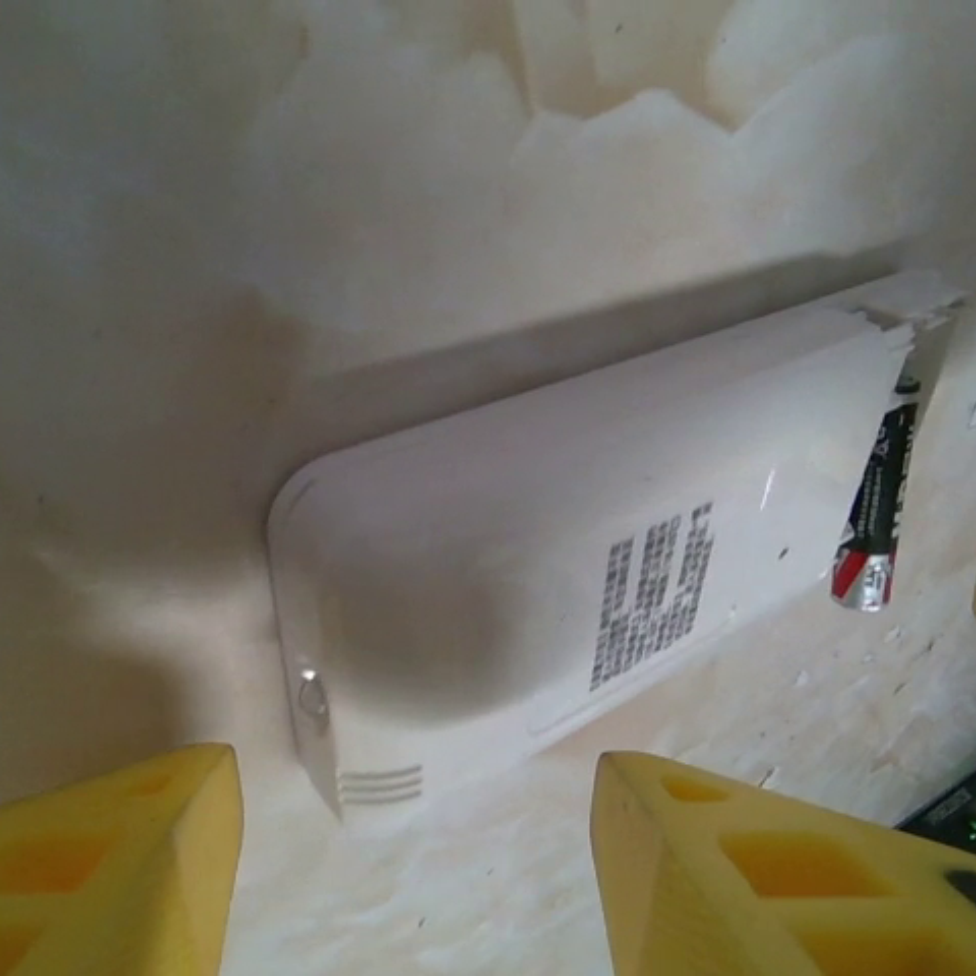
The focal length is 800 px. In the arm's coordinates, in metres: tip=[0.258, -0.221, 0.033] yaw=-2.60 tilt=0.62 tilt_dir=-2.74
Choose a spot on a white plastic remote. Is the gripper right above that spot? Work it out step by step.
White plastic remote: at (527, 590)
Spot straight below the gripper: (404, 770)
Error right in the image ≈ 0.017 m
Error up in the image ≈ 0.021 m
Image right, in the arm's axes = (cos(yaw), sin(yaw)) = (cos(-2.60), sin(-2.60)) = (-0.857, -0.516)
Image up, in the arm's axes = (-sin(yaw), cos(yaw)) = (0.516, -0.857)
Move = error right · image right + error up · image up = 0.017 · (-0.857, -0.516) + 0.021 · (0.516, -0.857) = (-0.004, -0.027) m
Target = tip + move = (0.258, -0.221) + (-0.004, -0.027) = (0.254, -0.248) m
Length of the move = √((-0.004)² + (-0.027)²) = 0.027 m
Lined up (within 0.02 m)? 0.027 ≥ 0.02, so no
